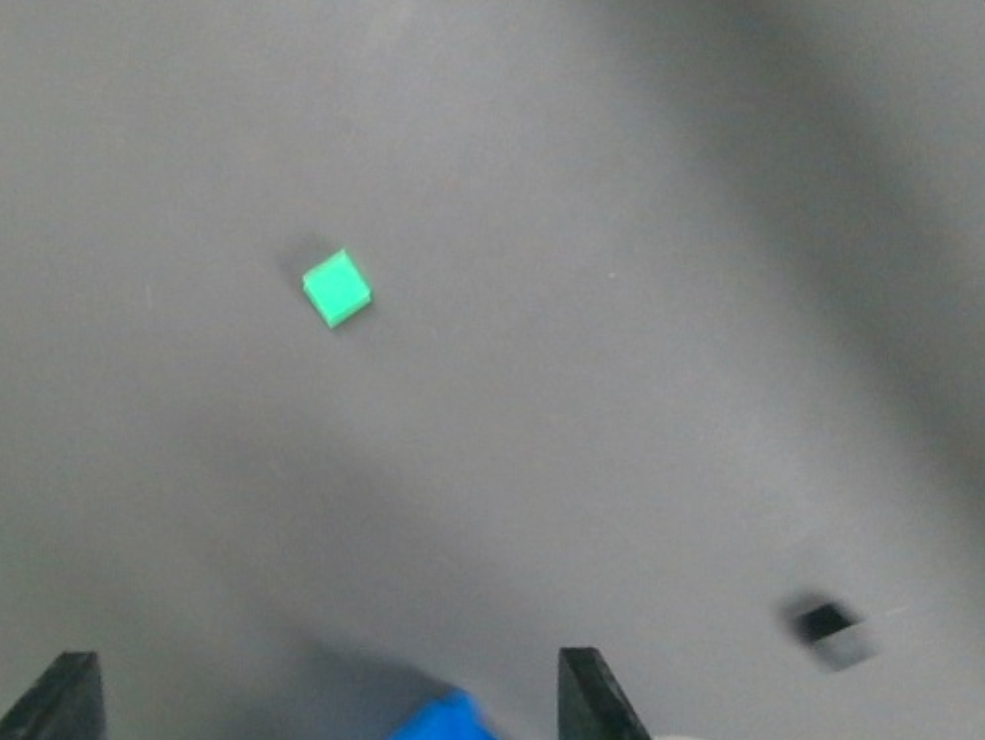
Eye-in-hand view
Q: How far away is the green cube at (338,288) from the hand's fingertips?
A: Around 41.7 centimeters
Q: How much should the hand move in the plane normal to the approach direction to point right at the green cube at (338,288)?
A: Left: 2.1 centimeters, then up: 11.1 centimeters
